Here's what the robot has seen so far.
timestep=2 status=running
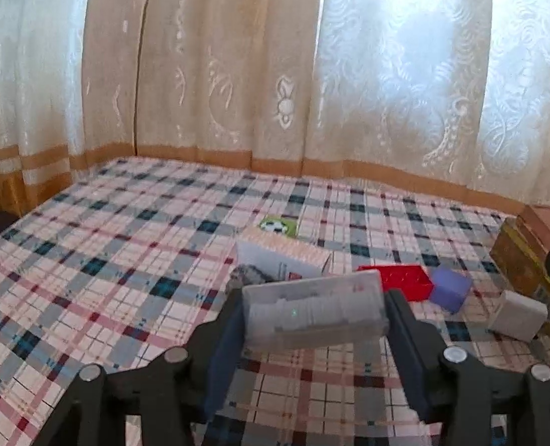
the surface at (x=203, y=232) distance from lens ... 33 cm.
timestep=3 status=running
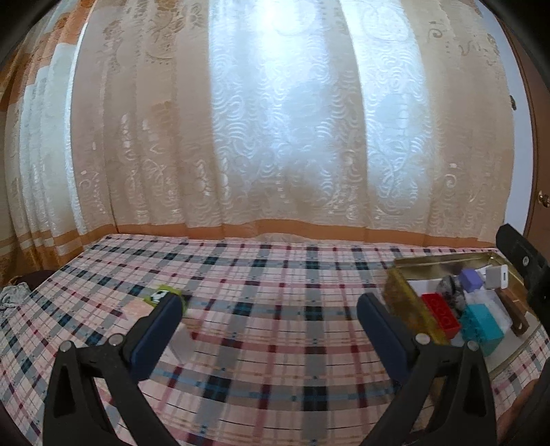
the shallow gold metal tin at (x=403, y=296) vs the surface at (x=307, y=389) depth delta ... 5 cm.
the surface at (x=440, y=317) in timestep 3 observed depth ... 16 cm.
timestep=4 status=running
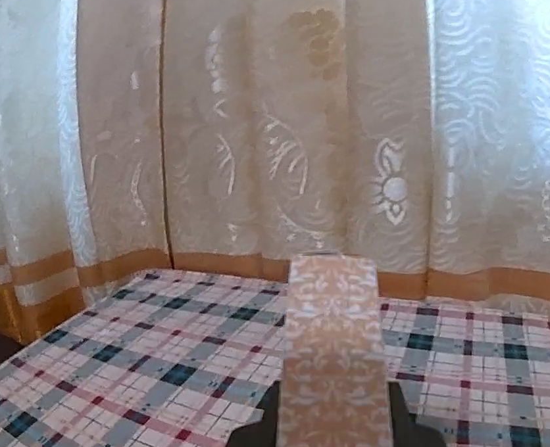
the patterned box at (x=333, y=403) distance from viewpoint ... 8 cm.
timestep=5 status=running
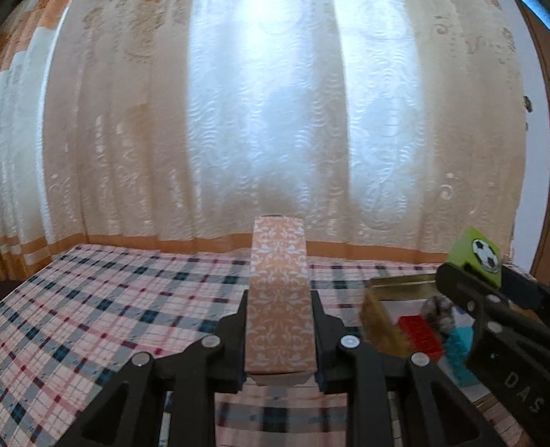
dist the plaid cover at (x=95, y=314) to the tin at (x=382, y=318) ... 36 cm.
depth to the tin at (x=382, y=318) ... 20 cm.
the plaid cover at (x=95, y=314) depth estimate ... 23 cm.
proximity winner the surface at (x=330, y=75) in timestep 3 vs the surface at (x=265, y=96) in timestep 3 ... The surface at (x=330, y=75) in timestep 3.
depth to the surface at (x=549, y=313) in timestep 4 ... 33 cm.
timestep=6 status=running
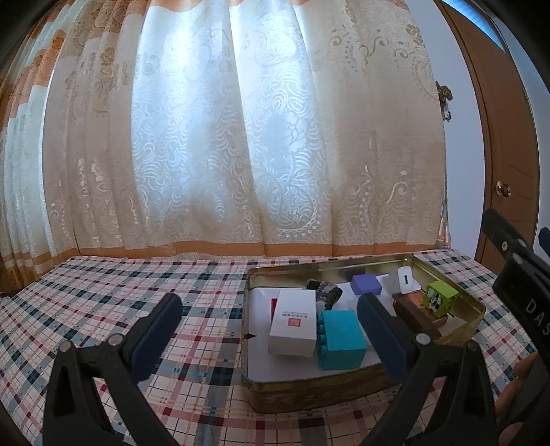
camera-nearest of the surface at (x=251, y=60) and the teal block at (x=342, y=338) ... The teal block at (x=342, y=338).
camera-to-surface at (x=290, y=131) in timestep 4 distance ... 40 cm.
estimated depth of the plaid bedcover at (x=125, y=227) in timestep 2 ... 32 cm.
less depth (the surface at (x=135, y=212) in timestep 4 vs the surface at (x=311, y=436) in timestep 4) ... The surface at (x=311, y=436) in timestep 4.
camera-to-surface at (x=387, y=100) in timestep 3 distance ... 27 cm.
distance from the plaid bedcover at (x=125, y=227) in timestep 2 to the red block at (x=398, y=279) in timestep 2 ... 29 cm.
